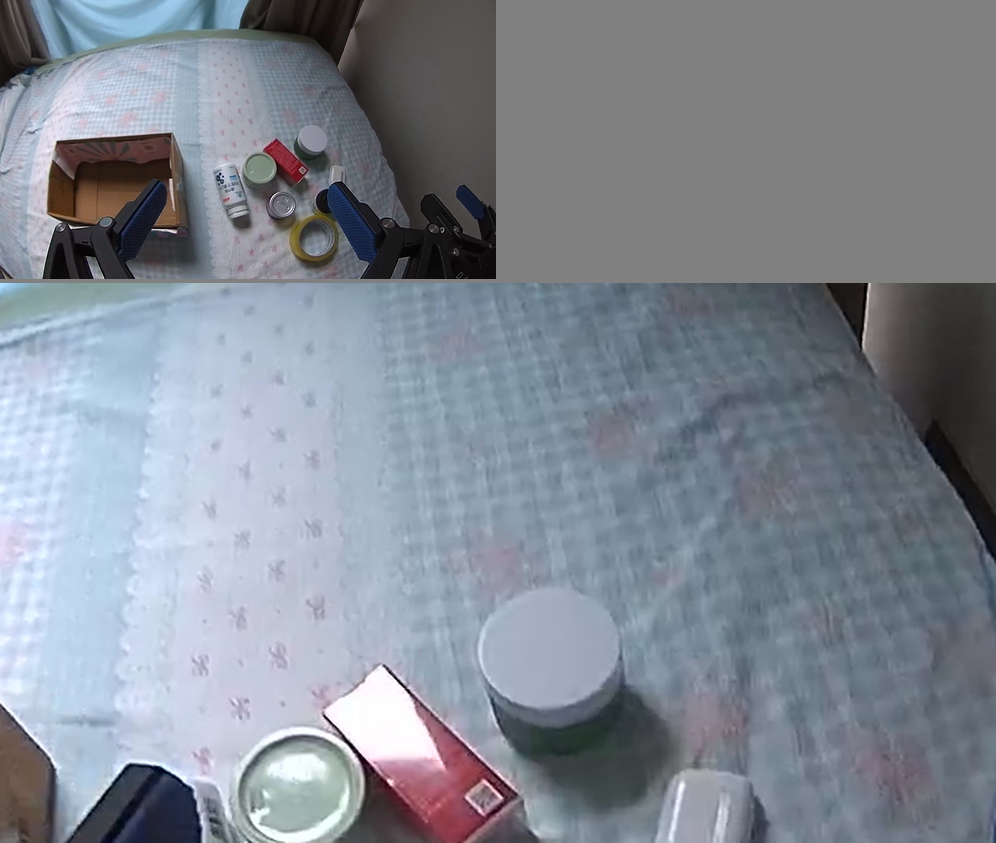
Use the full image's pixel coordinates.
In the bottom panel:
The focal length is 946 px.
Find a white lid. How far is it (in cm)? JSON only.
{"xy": [554, 667], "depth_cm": 43.5}
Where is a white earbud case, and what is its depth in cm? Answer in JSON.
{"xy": [702, 827], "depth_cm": 41.0}
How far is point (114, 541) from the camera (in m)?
0.567
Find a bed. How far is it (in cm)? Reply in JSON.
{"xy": [746, 413], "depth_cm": 61.4}
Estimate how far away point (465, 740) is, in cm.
46.8
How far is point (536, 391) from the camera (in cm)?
63.4
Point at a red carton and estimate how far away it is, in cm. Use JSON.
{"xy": [431, 766], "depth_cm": 42.0}
